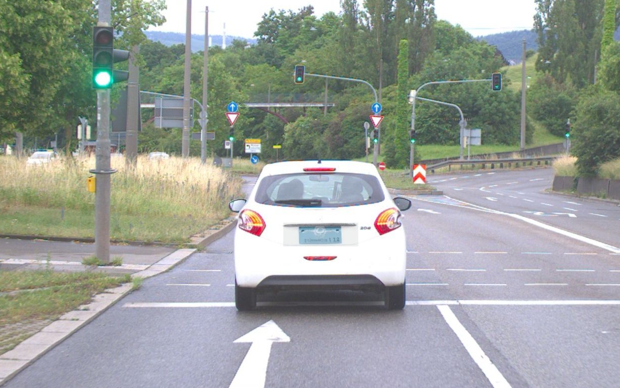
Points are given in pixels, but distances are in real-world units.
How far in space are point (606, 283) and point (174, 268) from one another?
5780 mm

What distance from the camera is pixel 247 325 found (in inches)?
607

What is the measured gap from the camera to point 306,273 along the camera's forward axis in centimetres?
1570

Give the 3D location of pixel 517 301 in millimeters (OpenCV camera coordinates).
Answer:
(2108, 1078, 17499)

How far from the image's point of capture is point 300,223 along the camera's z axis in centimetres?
1579

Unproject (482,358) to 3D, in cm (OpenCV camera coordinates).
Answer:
(126, 119, 1254)

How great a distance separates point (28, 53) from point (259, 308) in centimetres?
1512

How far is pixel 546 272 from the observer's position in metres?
21.5

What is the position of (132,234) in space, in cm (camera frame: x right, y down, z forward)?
(-279, 62, 2710)

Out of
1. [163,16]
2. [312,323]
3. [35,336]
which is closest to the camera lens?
[35,336]

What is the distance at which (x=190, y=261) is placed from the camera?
23.4 m

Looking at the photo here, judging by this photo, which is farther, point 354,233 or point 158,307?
point 158,307

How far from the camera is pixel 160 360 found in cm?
1272

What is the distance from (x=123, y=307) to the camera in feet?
55.8

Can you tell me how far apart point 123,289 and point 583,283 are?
5244mm

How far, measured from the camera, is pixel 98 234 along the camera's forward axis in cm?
2706

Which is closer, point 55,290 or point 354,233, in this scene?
point 354,233

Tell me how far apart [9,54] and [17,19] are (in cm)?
67

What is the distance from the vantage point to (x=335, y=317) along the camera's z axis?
1582 centimetres

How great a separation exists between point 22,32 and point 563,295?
15522 millimetres

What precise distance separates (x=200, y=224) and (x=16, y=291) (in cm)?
1347

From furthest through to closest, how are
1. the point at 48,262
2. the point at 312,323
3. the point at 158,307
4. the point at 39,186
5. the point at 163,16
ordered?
the point at 163,16 > the point at 39,186 > the point at 48,262 > the point at 158,307 > the point at 312,323
